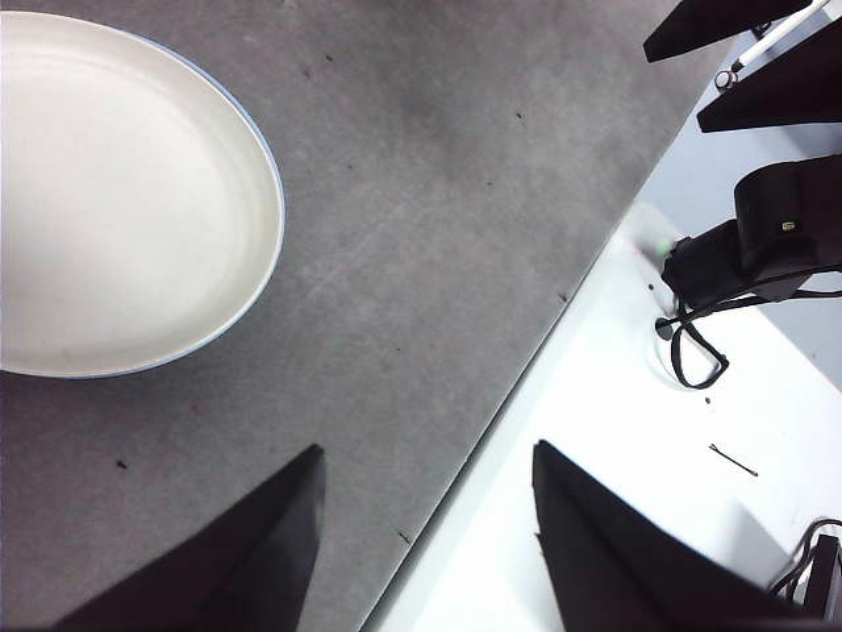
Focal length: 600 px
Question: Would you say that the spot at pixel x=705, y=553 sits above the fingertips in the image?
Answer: No.

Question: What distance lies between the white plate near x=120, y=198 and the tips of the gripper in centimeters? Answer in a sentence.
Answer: The Euclidean distance from the gripper fingertips to the white plate is 28.2cm.

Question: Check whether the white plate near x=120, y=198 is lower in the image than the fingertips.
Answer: No.

